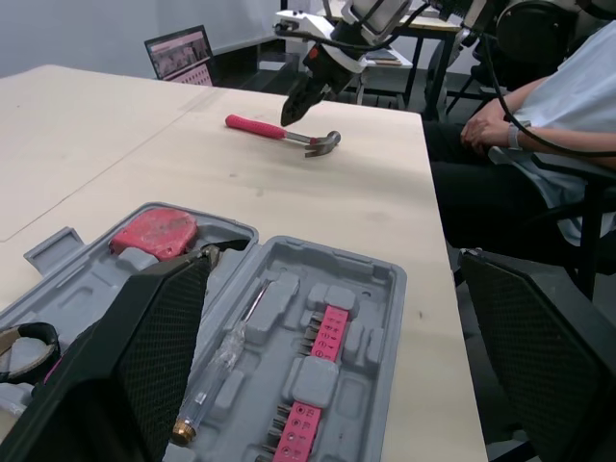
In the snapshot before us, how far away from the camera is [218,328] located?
24.9 cm

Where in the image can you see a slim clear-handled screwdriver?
[221, 371]

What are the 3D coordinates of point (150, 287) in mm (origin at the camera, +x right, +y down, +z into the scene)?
(-29, 10, 71)

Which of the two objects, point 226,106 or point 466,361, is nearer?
point 466,361

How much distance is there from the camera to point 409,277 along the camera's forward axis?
33.4 centimetres

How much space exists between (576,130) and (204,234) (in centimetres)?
89.5

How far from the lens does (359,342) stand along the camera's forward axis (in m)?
0.250

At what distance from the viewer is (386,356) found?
24.1cm

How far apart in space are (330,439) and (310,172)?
0.336 meters

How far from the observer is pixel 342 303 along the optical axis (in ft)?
0.899

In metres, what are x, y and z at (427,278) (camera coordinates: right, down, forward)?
(0.106, 0.040, 0.335)

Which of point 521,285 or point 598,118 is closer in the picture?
point 521,285

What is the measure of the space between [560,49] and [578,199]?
64.7 centimetres

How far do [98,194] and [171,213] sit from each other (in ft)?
0.409

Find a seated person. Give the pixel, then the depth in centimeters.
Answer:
(548,126), 89.5 centimeters

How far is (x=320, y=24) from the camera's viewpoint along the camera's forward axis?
42.8 centimetres

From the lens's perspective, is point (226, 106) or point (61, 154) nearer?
point (61, 154)

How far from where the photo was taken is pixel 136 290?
0.070 meters

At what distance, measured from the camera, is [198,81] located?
1070mm
